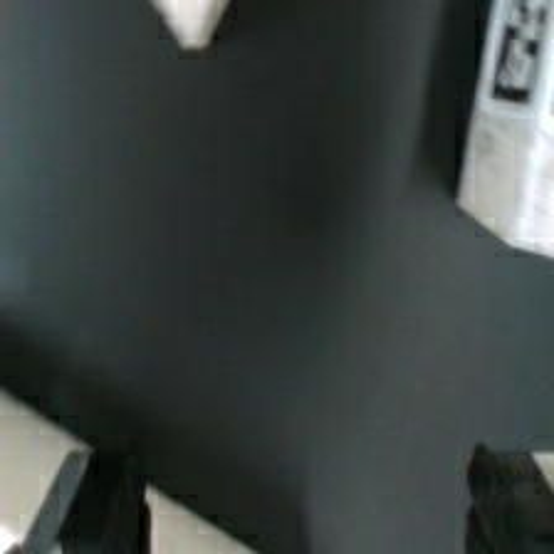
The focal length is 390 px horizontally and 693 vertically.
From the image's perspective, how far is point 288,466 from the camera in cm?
15.0

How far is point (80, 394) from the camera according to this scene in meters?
0.14

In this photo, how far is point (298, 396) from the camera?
5.71 inches

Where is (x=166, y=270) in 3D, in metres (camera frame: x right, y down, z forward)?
(-0.039, 0.000, 0.134)

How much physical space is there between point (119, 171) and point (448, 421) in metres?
0.13

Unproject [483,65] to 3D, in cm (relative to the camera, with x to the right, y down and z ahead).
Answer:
(6.5, -3.8, 12.6)

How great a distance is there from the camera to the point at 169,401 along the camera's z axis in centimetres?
14.2

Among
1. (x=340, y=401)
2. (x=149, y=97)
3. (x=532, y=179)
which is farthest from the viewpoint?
(x=340, y=401)

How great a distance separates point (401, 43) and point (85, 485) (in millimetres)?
113

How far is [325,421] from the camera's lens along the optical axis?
0.15 m

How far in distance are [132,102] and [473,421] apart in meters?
0.14

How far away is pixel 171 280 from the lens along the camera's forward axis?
0.441 ft

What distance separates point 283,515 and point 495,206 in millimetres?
97

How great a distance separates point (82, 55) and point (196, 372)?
0.224 ft

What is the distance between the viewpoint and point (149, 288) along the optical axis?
13.4 cm

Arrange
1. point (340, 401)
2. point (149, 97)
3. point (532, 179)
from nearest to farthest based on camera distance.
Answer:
point (532, 179)
point (149, 97)
point (340, 401)

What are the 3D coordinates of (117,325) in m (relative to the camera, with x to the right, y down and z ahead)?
(-0.057, 0.010, 0.136)

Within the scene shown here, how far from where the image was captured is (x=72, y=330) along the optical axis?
135mm

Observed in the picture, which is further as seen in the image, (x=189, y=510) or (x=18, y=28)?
(x=189, y=510)

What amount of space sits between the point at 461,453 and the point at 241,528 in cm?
8.8

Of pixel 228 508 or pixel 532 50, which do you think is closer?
pixel 532 50

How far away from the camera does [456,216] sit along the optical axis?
0.453ft
